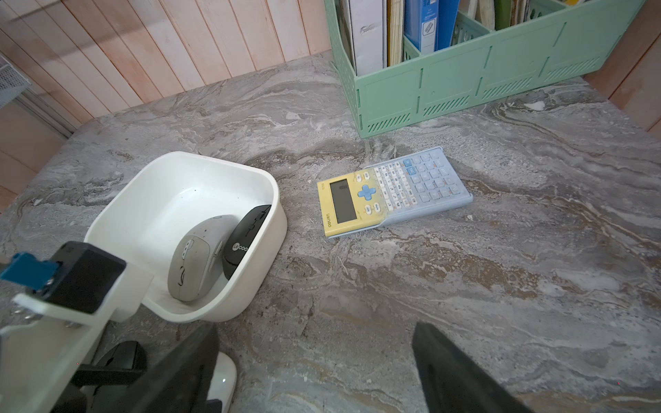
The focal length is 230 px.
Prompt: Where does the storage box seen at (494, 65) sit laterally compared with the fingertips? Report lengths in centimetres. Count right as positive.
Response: +22.5

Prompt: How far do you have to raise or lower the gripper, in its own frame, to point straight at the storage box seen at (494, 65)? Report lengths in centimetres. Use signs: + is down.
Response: -10.4

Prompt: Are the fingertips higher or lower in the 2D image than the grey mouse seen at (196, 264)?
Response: lower

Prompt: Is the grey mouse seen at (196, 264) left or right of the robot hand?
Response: left

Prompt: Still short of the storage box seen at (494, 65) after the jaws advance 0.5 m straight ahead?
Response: no

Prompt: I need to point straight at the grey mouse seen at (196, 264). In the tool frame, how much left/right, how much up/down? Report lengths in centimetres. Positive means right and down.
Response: (-14.1, +8.9)

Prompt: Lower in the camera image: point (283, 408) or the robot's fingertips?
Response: point (283, 408)

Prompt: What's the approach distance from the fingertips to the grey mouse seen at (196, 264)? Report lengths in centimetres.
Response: 14.5

